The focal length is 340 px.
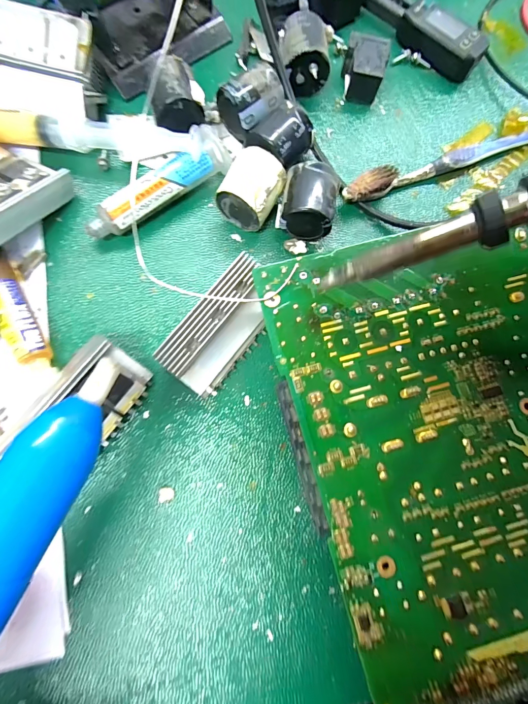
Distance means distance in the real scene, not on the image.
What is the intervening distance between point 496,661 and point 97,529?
177mm

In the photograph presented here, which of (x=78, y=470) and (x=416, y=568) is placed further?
(x=416, y=568)

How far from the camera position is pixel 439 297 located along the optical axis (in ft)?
0.541

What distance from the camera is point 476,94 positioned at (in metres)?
0.242

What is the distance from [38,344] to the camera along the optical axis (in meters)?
0.171

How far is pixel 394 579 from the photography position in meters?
0.137

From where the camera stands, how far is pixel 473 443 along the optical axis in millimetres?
149

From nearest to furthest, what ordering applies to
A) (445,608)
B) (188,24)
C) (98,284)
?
1. (445,608)
2. (98,284)
3. (188,24)

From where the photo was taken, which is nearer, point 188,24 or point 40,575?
point 40,575

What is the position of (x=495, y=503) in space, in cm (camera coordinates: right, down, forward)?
(9.7, 6.3, 14.4)

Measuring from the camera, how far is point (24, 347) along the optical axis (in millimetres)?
168

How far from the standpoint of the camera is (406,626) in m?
0.133

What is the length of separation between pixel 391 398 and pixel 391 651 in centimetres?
9.7

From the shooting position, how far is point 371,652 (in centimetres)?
13.0

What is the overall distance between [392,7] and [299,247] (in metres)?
0.192

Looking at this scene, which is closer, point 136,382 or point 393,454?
point 393,454

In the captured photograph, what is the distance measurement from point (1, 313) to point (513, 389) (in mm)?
244

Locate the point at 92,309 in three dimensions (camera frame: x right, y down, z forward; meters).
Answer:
(-0.095, -0.023, 0.189)

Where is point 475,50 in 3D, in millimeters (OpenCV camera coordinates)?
(139, -198, 225)

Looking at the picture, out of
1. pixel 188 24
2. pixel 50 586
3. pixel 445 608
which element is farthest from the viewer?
pixel 188 24

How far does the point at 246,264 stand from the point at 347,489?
0.115 meters

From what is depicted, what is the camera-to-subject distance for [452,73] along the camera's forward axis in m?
0.235

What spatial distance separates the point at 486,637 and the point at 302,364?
12.7 centimetres
